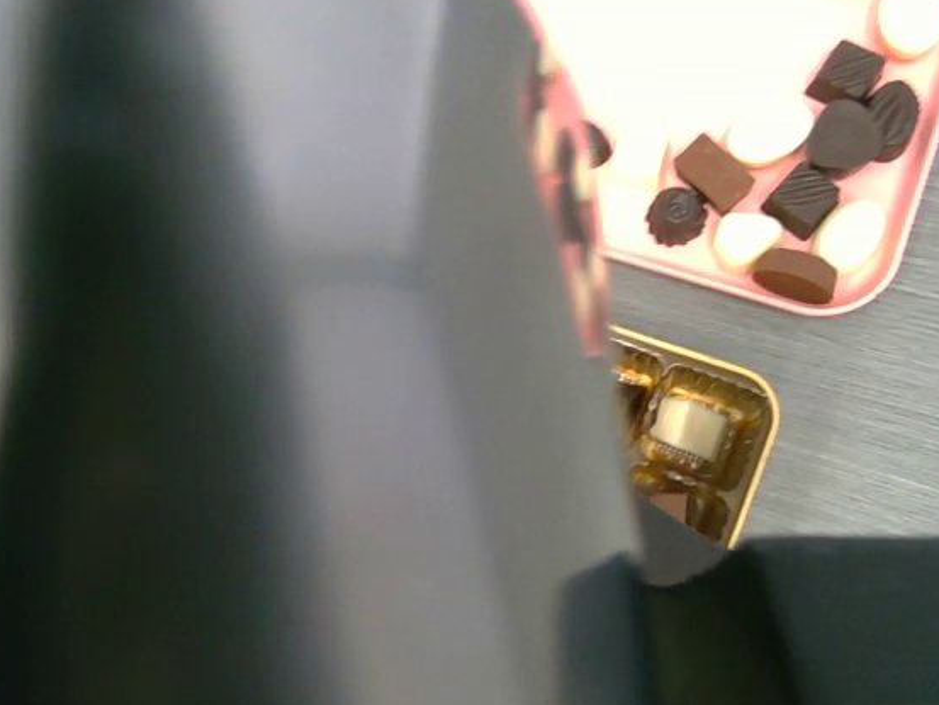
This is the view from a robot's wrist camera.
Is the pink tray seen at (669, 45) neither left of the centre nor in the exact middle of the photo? yes
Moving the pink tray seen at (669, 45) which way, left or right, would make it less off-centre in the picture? left
